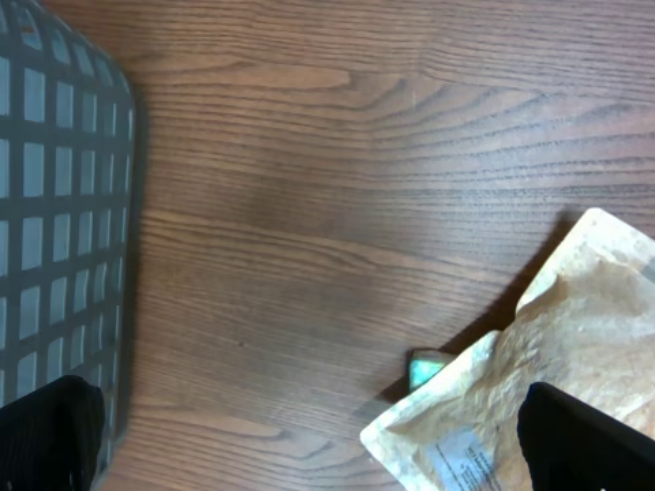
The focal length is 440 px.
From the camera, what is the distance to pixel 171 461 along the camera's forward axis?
0.379 meters

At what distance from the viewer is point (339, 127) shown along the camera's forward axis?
325 millimetres

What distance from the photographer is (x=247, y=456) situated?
1.208 ft

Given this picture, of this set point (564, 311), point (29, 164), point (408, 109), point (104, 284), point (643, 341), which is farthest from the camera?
point (408, 109)

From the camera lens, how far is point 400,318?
13.24 inches

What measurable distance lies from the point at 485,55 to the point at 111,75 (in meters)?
0.248

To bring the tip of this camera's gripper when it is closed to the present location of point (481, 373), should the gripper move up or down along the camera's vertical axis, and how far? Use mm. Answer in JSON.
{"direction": "down", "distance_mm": 50}

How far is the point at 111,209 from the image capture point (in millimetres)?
287

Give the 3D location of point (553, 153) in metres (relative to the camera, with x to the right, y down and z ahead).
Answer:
(0.154, -0.063, 0.309)

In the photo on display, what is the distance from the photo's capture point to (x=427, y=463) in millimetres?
284

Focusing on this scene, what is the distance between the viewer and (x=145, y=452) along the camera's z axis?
38.2 cm

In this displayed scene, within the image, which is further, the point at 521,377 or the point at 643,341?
the point at 521,377

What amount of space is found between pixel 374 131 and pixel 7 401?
0.898 ft

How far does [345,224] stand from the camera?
0.333 m

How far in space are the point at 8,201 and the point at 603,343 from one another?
30.3cm

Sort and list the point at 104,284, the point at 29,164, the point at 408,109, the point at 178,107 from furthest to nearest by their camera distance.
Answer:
1. the point at 178,107
2. the point at 408,109
3. the point at 104,284
4. the point at 29,164

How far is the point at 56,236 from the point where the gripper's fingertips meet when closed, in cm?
19.9

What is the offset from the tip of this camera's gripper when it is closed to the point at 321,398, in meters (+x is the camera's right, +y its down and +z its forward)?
(0.000, 0.088, 0.258)

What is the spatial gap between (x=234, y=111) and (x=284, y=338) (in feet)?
0.593

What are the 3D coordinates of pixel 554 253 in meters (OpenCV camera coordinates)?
(0.145, 0.005, 0.290)

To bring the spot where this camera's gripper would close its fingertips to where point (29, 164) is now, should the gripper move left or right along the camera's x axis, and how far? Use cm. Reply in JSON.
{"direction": "left", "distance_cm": 13.6}

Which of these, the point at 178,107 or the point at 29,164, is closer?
the point at 29,164

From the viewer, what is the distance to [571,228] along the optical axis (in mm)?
313

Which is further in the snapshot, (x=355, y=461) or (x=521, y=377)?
(x=355, y=461)

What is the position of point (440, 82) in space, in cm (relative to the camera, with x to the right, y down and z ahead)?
(7.8, -11.4, 31.3)

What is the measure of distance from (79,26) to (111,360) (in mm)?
265
